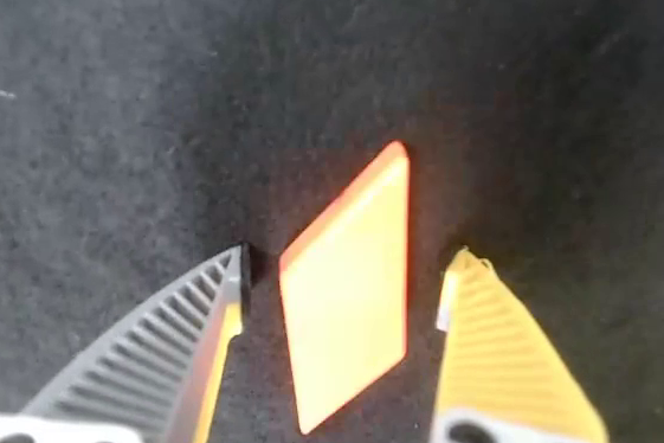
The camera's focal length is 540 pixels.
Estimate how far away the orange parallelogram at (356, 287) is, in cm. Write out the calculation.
Real size ≈ 2.6 cm
Edge pixels: (280, 286), (404, 288)
Size in pixels = sqrt((404 - 280)^2 + (288 - 286)^2) = 124 px
Depth = focal length * real size / size in pixels = 540 * 2.6 / 124 = 11.3 cm
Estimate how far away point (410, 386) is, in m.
0.13
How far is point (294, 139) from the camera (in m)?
0.09
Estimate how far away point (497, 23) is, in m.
0.09
